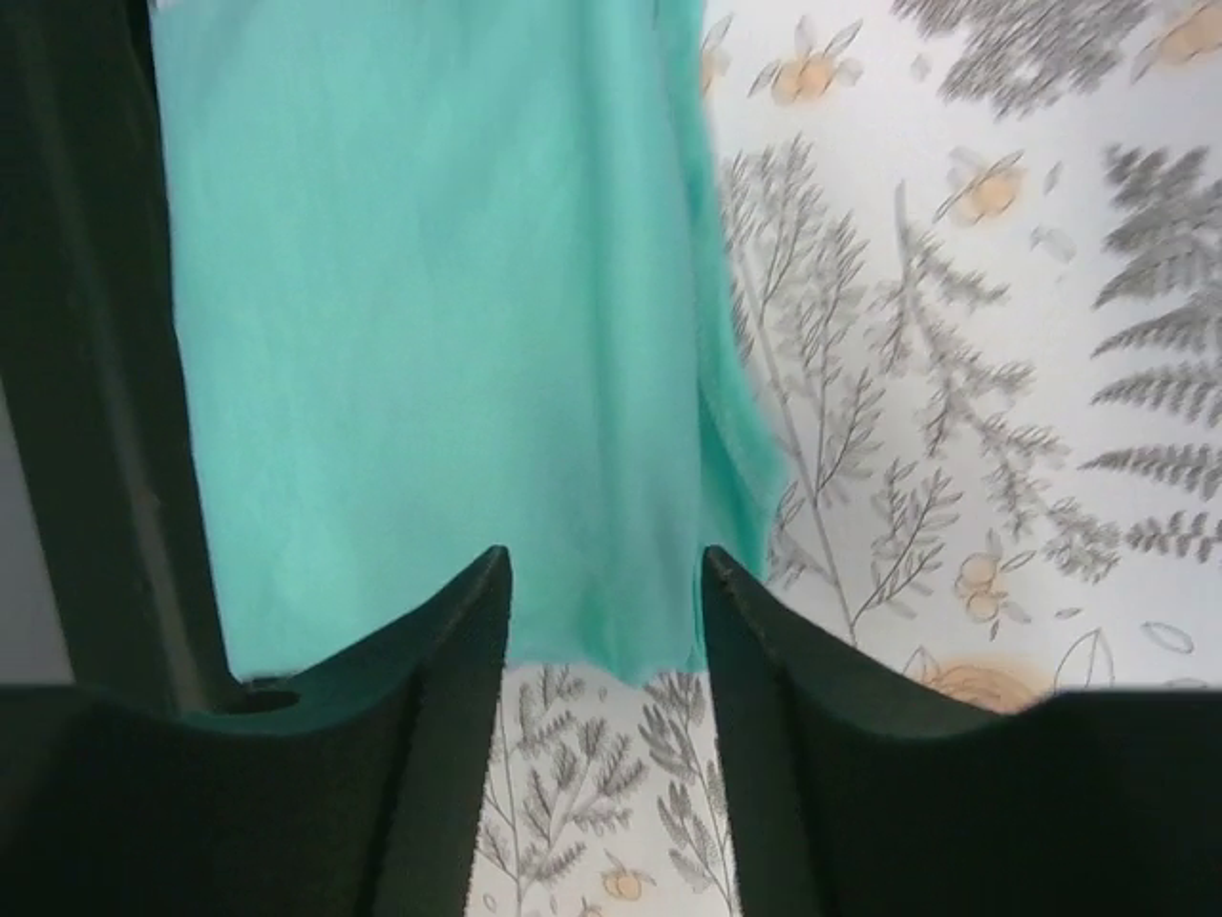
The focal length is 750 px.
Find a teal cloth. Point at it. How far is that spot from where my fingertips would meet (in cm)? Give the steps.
Where the fingertips would meet: pixel (604, 563), depth ~ 14.9 cm
Teal cloth: pixel (451, 281), depth ~ 22.9 cm
Forward = object depth - fingertip depth = 22.9 - 14.9 = 8.0 cm
Right of the fingertips ~ -4.8 cm
Down from the fingertips ~ -7.6 cm
Total distance = sqrt(forward**2 + right**2 + down**2) = sqrt(8.0**2 + (-4.8)**2 + (-7.6)**2) = 12.0 cm
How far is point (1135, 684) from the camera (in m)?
0.20
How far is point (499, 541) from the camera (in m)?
0.23
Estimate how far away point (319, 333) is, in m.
0.24
